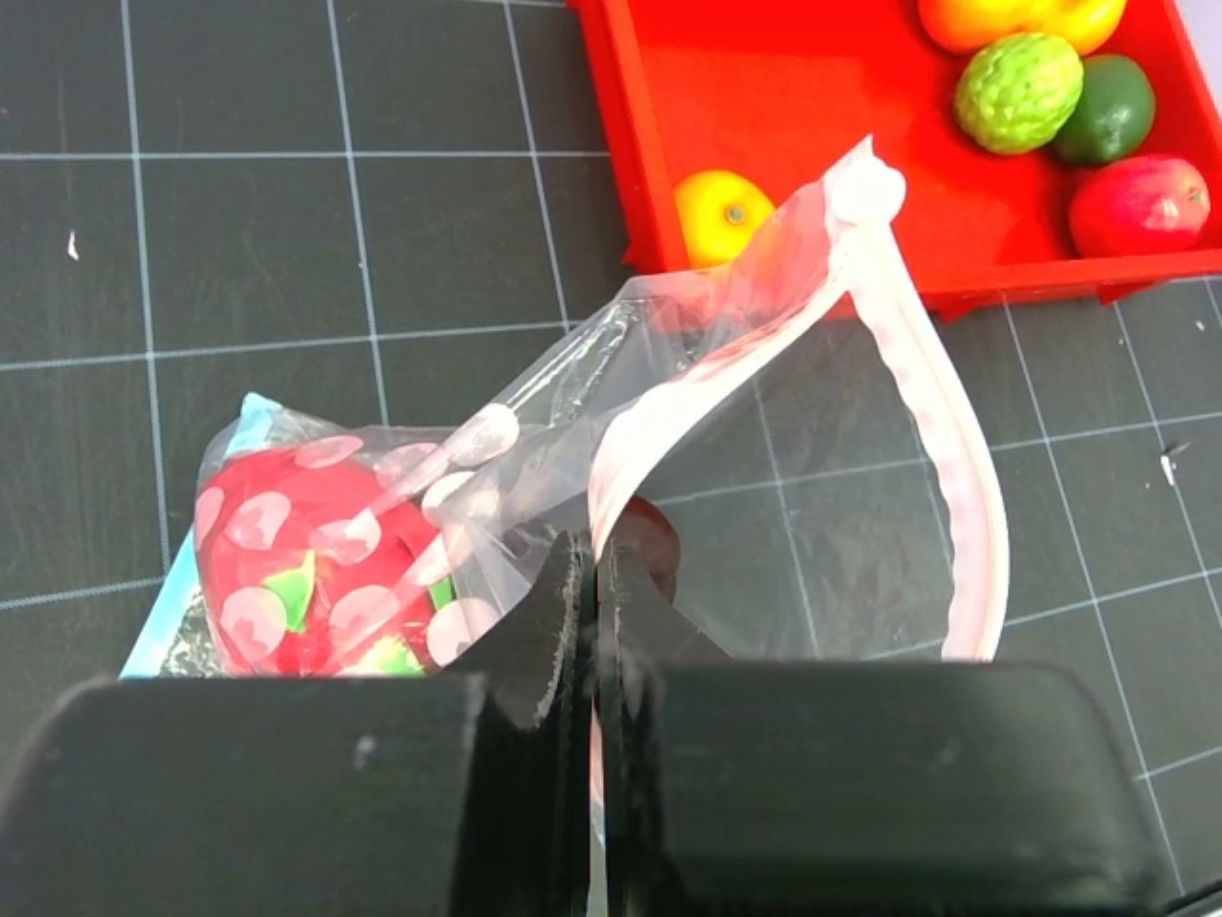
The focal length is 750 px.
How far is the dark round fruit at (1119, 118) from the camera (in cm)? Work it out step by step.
Physical span ≈ 5.3 cm
Edge pixels: (1079, 102), (1148, 130)
Apparent span = √((1148 - 1079)² + (130 - 102)²) = 74 px
Depth = focal length · physical span / apparent span = 750 · 5.3 / 74 = 53.7 cm
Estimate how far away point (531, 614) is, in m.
0.101
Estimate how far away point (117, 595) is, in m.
0.329
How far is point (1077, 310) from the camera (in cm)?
54.0
